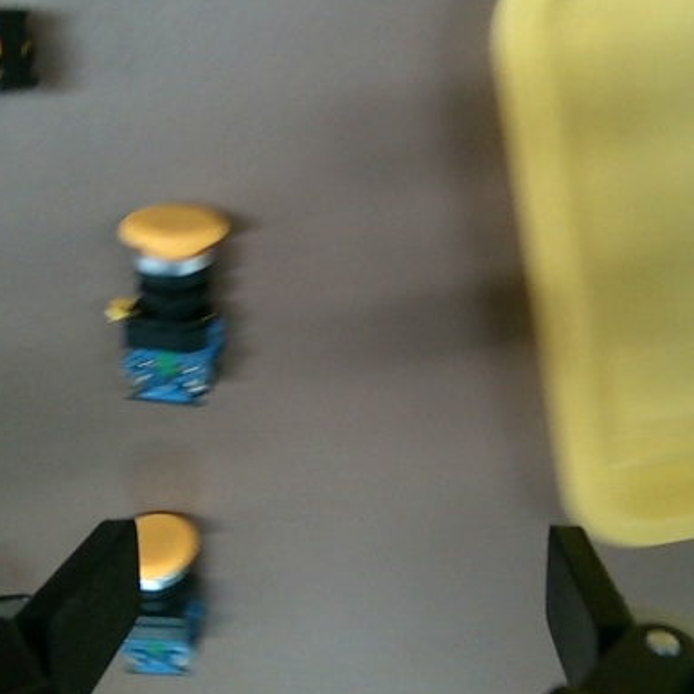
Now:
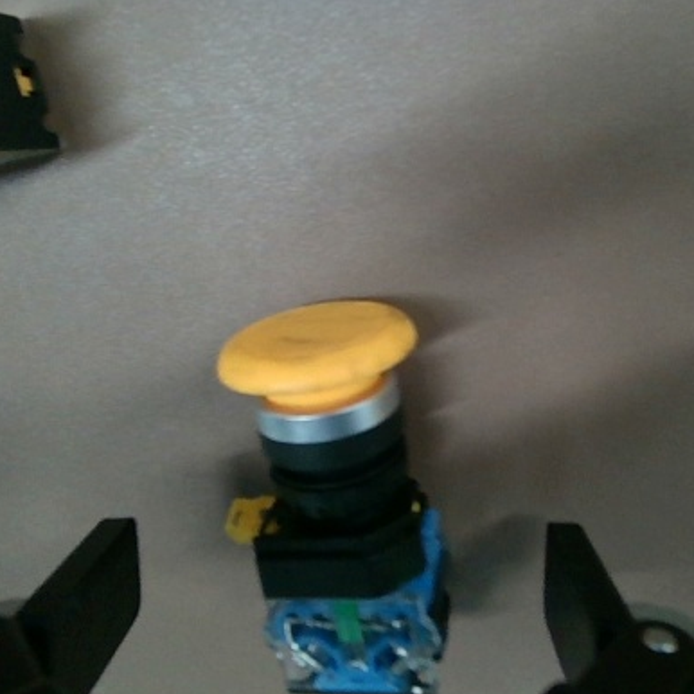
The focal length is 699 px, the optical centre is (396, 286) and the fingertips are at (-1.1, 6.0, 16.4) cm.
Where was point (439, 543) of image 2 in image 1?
[220, 337]
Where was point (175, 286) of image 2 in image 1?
[94, 180]
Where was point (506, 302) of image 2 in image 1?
[281, 223]
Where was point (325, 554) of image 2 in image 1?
[162, 328]
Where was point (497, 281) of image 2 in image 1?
[275, 210]
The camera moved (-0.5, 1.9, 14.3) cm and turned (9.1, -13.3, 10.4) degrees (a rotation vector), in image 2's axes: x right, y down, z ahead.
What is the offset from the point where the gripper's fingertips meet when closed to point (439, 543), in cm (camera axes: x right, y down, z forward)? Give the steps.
Same point in image 1: (220, 337)
Lens distortion: small
Without the rotation = (220, 337) rotated by (-9.1, 13.3, -10.4) degrees = (405, 464)
Parallax in y = 464 - 543 = -79 px
Pixels from centre = 464 - 286 = 178 px
Depth = (focal length · move down - pixels from centre · move ahead) / parallax = (699 · 1.9 - 178 · 14.3) / (-79) = (1328.1 - 2545.4) / (-79) = -1217.3 / (-79) = 15.4 cm
Right of the camera = (x - centre x) · depth / focal length = (439 - 396) · 15.4 / 699 = 0.9 cm
Down from the camera = (y - centre y) · depth / focal length = (543 - 286) · 15.4 / 699 = 5.7 cm
Offset = (right, down, depth) - fingertips = (0.9, 5.7, 15.4) - (-1.1, 6.0, 16.4) = (2.0, -0.3, -1.0) cm
Between the fingers? maybe
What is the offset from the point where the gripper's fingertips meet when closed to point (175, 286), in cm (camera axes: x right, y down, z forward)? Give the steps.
Same point in image 1: (94, 180)
Lens distortion: small
Without the rotation = (94, 180) rotated by (-9.1, 13.3, -10.4) degrees = (269, 333)
Parallax in x = 269 - 175 = 94 px
Pixels from centre = 269 - 396 = -127 px
Depth = (focal length · move right - pixels from centre · move ahead) / parallax = (699 · (-0.5) - (-127) · 14.3) / 94 = (-349.5 - (-1816.1)) / 94 = 1466.6 / 94 = 15.6 cm
Right of the camera = (x - centre x) · depth / focal length = (175 - 396) · 15.6 / 699 = -4.9 cm
Down from the camera = (y - centre y) · depth / focal length = (286 - 286) · 15.6 / 699 = 0.0 cm
Offset = (right, down, depth) - fingertips = (-4.9, 0.0, 15.6) - (-1.1, 6.0, 16.4) = (-3.8, -6.0, -0.8) cm
Between the fingers? no
